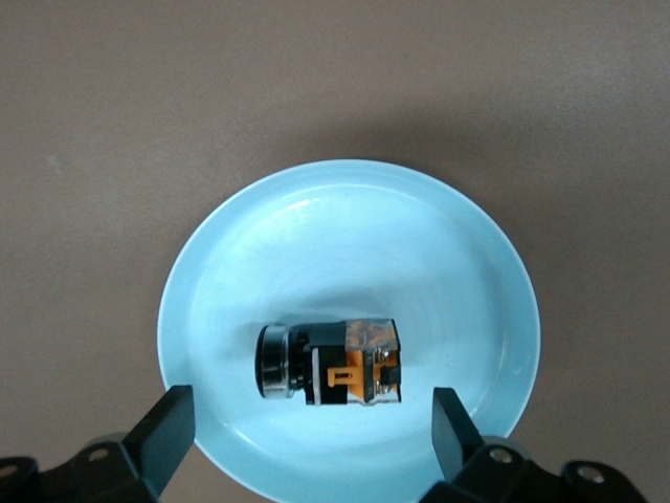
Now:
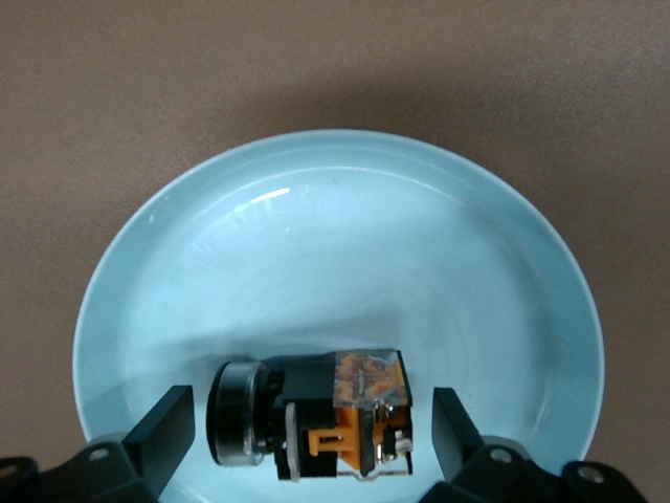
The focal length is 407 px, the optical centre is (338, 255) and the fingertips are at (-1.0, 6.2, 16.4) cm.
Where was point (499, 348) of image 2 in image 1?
[468, 319]
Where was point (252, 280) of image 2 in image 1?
[286, 265]
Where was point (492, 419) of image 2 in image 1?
[464, 373]
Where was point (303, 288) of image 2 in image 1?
[322, 272]
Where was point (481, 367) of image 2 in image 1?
[454, 333]
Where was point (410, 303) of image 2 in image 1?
[401, 284]
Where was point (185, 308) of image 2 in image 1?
[236, 286]
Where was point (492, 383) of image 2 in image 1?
[463, 346]
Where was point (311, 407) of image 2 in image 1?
[329, 351]
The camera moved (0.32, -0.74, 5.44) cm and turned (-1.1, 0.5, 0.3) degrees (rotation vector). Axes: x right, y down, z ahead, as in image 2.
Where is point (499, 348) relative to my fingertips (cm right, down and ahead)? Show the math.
In image 1: (468, 319)
Lens distortion: small
Corrected for the turn = (468, 319) rotated by (1.1, -0.5, -0.3) degrees = (464, 310)
Shift in y = 310 - 348 = -38 px
Pixels from centre = 310 - 255 = 55 px
Depth = (focal length * move down - pixels from centre * move ahead) / shift = (407 * (-0.74) - 55 * 5.44) / (-38) = (-301.18 - 299.2) / (-38) = -600.38 / (-38) = 15.8 cm
Right of the camera = (x - centre x) * depth / focal length = (499 - 338) * 15.8 / 407 = 6.3 cm
Down from the camera = (y - centre y) * depth / focal length = (348 - 255) * 15.8 / 407 = 3.6 cm
Offset = (right, down, depth) - fingertips = (6.3, 3.6, 15.8) - (-1.0, 6.2, 16.4) = (7.3, -2.6, -0.6) cm
Between the fingers? no
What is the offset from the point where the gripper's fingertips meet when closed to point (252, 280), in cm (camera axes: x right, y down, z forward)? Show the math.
In image 1: (286, 265)
Lens distortion: small
Corrected for the turn = (286, 265) rotated by (1.1, -0.5, -0.3) degrees = (282, 257)
Shift in x = 282 - 252 = 30 px
Pixels from centre = 282 - 338 = -56 px
Depth = (focal length * move right - pixels from centre * move ahead) / shift = (407 * 0.32 - (-56) * 5.44) / 30 = (130.24 - (-304.64)) / 30 = 434.88 / 30 = 14.5 cm
Right of the camera = (x - centre x) * depth / focal length = (252 - 338) * 14.5 / 407 = -3.1 cm
Down from the camera = (y - centre y) * depth / focal length = (280 - 255) * 14.5 / 407 = 0.9 cm
Offset = (right, down, depth) - fingertips = (-3.1, 0.9, 14.5) - (-1.0, 6.2, 16.4) = (-2.1, -5.3, -1.9) cm
Between the fingers? no
